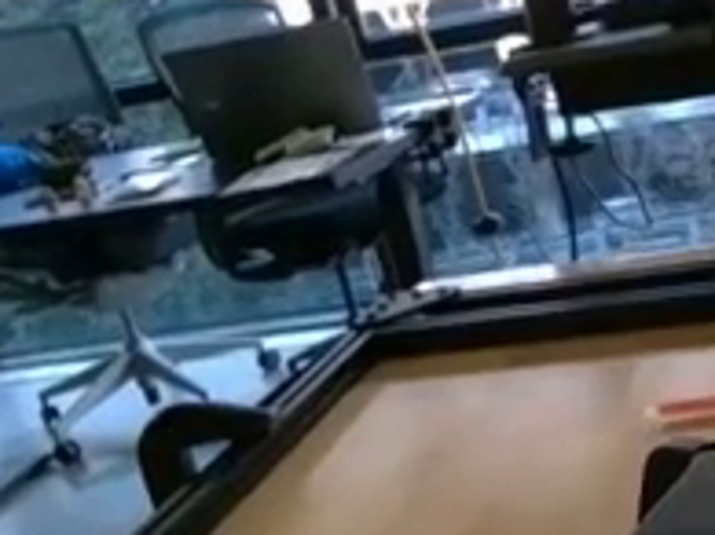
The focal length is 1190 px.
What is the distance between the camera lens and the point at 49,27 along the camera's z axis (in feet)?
12.629

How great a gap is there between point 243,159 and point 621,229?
1128 mm

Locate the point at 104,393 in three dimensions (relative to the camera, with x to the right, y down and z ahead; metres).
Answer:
(-0.701, 0.370, 3.713)

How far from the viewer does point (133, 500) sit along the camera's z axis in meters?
3.131

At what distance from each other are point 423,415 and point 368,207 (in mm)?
2039

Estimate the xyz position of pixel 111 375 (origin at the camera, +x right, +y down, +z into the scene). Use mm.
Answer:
(-680, 316, 3711)

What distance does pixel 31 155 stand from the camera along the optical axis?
9.451 ft

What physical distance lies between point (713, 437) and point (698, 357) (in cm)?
12.4

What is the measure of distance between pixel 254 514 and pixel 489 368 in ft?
0.655

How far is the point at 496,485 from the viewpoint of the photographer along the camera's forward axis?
617mm

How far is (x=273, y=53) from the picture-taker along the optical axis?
2.494 meters

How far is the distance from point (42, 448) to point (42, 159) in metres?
1.037

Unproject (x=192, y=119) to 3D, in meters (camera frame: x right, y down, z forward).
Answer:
(-0.311, -0.296, 2.531)

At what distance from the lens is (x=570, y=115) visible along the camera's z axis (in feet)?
3.820

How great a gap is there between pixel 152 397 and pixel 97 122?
849mm

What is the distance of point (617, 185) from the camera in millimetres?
3133

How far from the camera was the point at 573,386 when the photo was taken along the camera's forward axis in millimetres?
722

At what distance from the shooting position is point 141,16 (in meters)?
3.781
